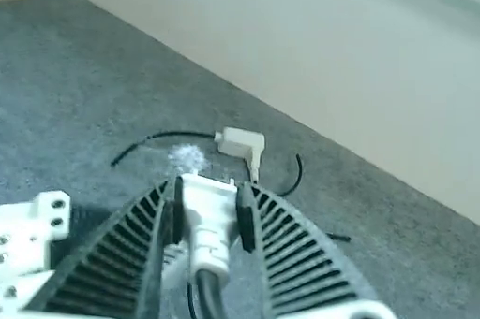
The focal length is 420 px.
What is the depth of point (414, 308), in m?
0.388
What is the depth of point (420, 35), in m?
0.458
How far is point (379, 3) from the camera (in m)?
0.471
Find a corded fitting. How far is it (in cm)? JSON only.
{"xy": [234, 142], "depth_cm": 46.0}
